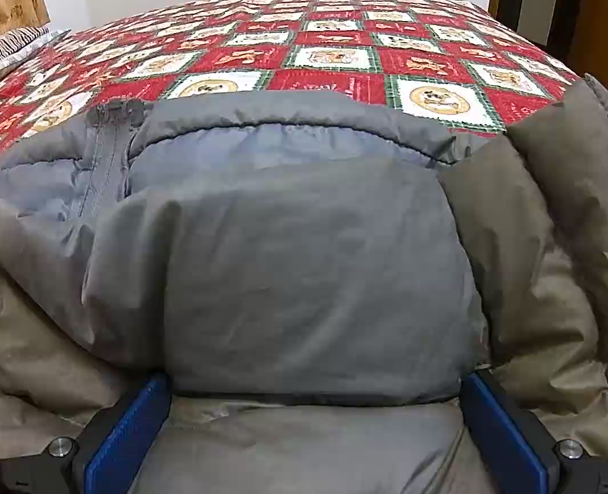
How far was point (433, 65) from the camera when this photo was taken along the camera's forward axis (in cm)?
31.9

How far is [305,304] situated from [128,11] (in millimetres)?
2414

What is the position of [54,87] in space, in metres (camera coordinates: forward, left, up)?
(0.424, 0.408, 0.271)

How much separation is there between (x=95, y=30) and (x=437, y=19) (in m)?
1.057

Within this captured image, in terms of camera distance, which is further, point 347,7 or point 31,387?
point 347,7

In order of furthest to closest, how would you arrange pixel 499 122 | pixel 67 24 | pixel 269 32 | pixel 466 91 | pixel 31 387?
1. pixel 67 24
2. pixel 269 32
3. pixel 466 91
4. pixel 499 122
5. pixel 31 387

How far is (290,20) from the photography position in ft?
1.608

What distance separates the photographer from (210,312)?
89 millimetres

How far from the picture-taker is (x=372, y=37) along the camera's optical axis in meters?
0.393

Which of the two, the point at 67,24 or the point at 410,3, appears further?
the point at 67,24

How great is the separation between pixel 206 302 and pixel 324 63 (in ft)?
0.984

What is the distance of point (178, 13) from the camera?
28.31 inches

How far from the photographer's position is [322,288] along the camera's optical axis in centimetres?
9.0

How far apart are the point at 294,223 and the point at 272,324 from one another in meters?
0.027

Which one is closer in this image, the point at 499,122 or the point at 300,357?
the point at 300,357

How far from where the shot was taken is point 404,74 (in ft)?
0.963

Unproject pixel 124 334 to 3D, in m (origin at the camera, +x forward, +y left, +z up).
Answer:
(0.086, 0.050, -0.023)

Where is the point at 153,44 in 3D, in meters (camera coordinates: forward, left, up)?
(0.466, 0.244, 0.334)

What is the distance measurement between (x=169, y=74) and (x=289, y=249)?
12.39 inches

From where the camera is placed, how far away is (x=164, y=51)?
0.402 m

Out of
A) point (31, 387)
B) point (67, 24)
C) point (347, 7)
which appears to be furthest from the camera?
point (67, 24)

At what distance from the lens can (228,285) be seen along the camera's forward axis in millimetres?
88

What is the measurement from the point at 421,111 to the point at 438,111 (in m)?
0.015
